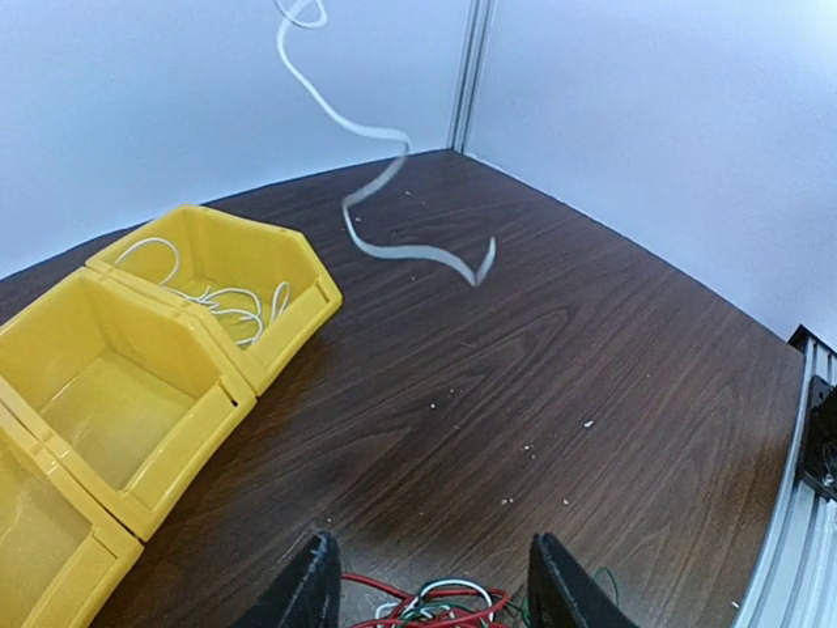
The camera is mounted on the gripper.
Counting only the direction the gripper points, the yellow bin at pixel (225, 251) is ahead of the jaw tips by 295mm.
